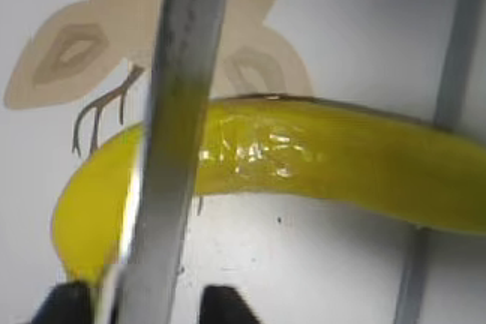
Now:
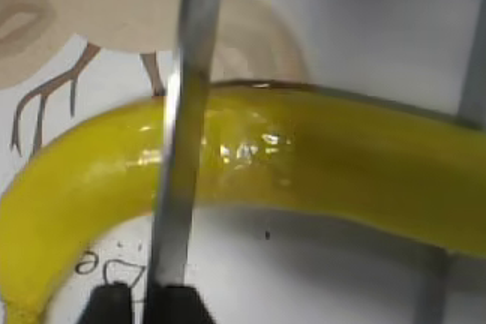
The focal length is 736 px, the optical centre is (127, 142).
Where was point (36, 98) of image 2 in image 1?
[93, 110]
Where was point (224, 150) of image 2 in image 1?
[239, 148]
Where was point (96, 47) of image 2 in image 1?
[141, 68]
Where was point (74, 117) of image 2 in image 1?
[123, 125]
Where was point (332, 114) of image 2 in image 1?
[325, 119]
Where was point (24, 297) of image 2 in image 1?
[83, 268]
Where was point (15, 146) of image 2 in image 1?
[76, 149]
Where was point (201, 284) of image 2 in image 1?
[227, 260]
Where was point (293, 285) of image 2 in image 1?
[302, 261]
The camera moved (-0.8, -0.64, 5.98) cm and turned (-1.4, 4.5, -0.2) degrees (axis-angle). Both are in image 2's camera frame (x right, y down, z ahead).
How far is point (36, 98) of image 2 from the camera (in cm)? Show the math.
In image 1: (93, 110)
Lens distortion: small
Corrected for the turn = (93, 110) rotated by (1.4, -4.5, 0.2) degrees = (35, 91)
Parallax in y = 91 - 98 = -7 px, too small to triangulate
Depth: about 26.6 cm
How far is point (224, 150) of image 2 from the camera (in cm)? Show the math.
In image 1: (239, 148)
Lens distortion: small
Corrected for the turn = (239, 148) rotated by (1.4, -4.5, 0.2) degrees = (180, 130)
Parallax in x = 180 - 224 = -44 px
Pixels from centre = 180 - 127 = 53 px
Depth = (focal length * move right - pixels from centre * move ahead) / parallax = (736 * (-0.8) - 53 * 5.98) / (-44) = (-588.8 - 316.94) / (-44) = -905.74 / (-44) = 20.6 cm
